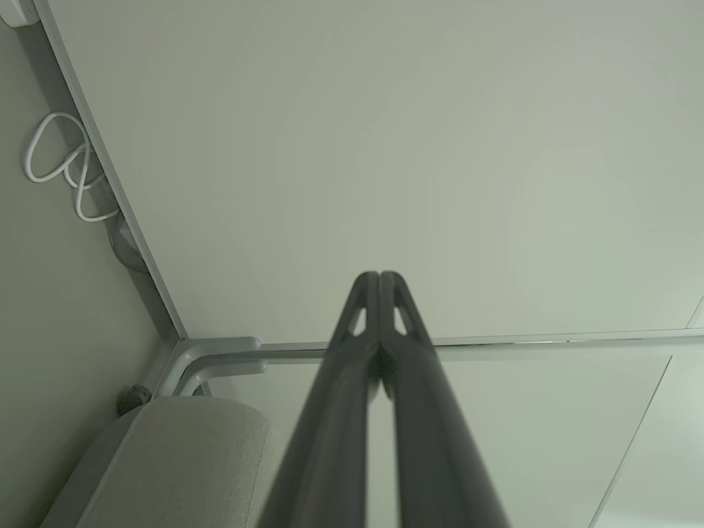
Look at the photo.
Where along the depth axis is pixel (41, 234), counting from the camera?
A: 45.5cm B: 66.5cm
B

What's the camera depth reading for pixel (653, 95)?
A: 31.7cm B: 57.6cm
B

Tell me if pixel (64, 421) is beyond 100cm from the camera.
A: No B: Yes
A

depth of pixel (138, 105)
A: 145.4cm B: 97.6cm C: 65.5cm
C

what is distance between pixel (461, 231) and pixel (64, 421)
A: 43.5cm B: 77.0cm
B

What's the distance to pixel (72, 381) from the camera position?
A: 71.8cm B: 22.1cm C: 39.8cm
A

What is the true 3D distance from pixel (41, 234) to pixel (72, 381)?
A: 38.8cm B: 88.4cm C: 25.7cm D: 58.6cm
C

